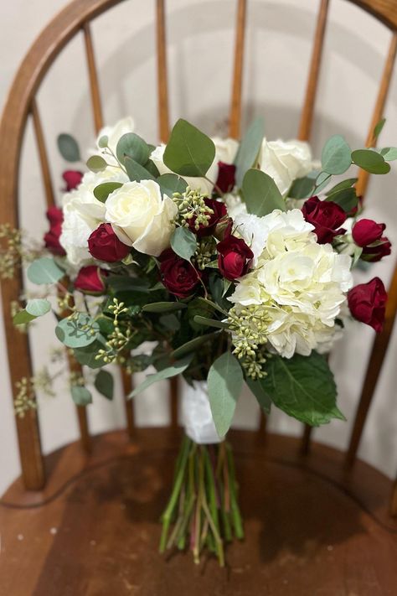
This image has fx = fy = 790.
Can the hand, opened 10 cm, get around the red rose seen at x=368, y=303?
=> Yes
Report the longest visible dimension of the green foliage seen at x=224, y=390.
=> 9.5 cm
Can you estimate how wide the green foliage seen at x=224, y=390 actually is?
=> 3.6 cm
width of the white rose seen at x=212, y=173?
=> 9.0 cm
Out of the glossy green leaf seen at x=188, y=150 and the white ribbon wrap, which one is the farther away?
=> The white ribbon wrap
